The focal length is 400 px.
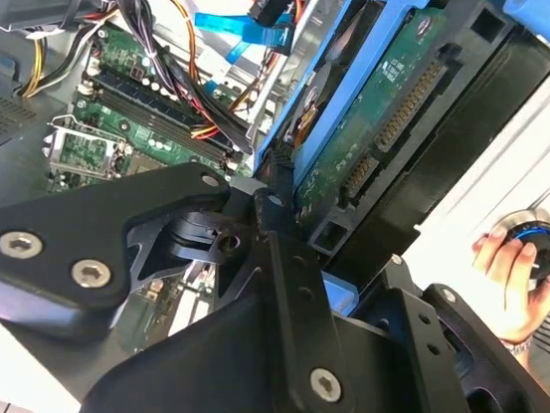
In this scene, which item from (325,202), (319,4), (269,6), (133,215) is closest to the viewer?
(133,215)

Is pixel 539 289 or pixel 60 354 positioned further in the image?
pixel 539 289

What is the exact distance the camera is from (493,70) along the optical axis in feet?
0.28

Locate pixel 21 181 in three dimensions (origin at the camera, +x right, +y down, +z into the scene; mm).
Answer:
(-238, -23, 374)

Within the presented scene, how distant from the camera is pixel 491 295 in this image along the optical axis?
0.43 meters

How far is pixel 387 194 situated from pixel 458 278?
0.45 metres

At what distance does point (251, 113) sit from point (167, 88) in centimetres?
11.3

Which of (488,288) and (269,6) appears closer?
(269,6)

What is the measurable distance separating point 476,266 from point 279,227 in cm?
40.3

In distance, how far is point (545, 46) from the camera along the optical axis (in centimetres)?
8.3

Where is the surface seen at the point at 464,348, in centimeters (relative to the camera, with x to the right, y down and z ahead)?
(5.0, 3.7, 10.1)

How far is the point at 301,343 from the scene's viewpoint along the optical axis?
67 mm

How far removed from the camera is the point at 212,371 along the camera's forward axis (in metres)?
0.06

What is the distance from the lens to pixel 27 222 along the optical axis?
0.07m

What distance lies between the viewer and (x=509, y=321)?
436 millimetres

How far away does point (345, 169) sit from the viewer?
108mm

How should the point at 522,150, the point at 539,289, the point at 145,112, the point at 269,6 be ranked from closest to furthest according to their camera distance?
the point at 269,6
the point at 145,112
the point at 522,150
the point at 539,289

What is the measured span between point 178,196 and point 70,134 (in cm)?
36.2

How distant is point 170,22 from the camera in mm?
355

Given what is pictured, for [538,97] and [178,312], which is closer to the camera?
[538,97]

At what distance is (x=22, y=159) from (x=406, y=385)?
0.38 m

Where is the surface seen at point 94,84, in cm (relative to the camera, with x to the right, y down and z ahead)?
(-16.2, -11.0, 36.0)

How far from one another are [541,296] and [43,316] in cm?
51.1
